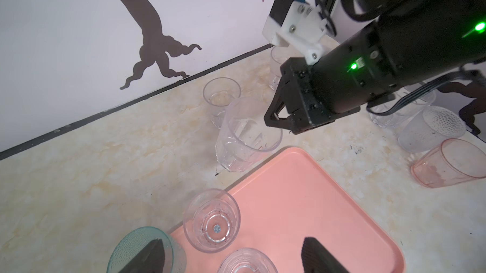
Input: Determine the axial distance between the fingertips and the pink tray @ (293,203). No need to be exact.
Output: 21 centimetres
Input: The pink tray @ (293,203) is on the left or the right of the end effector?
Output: Right
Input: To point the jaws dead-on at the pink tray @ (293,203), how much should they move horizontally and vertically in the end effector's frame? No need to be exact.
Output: 13 centimetres to the right and 17 centimetres down
